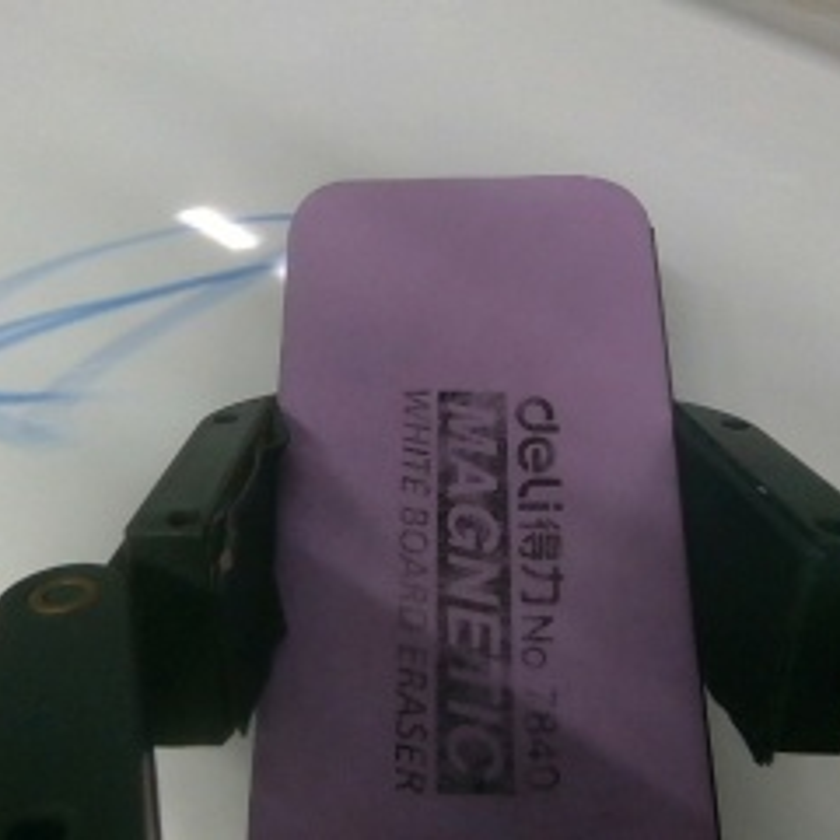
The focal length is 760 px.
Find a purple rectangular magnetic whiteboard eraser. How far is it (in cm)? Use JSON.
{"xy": [481, 712], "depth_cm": 7.7}
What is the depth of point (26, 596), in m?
0.06
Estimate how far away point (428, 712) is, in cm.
7.7
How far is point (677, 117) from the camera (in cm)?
14.2
